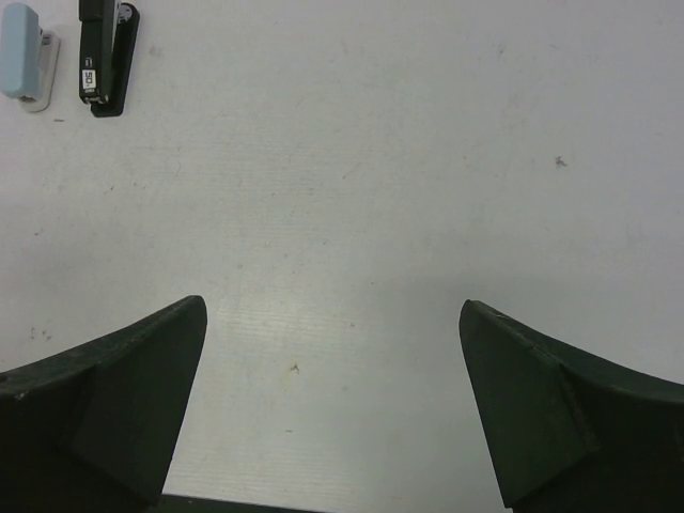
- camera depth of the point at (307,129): 42.8 cm
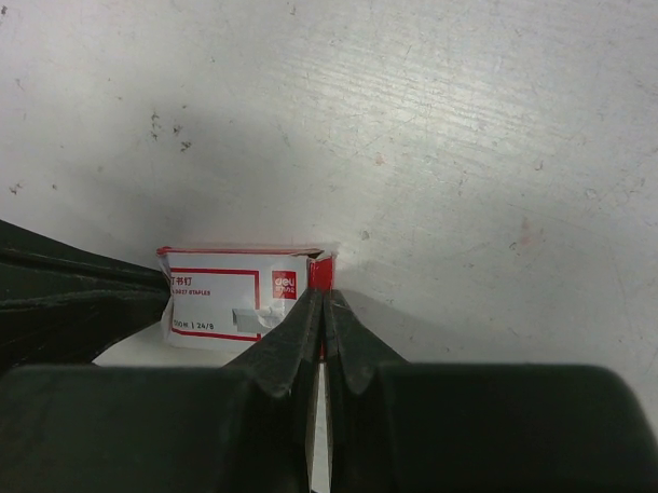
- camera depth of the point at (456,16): 13.2 cm
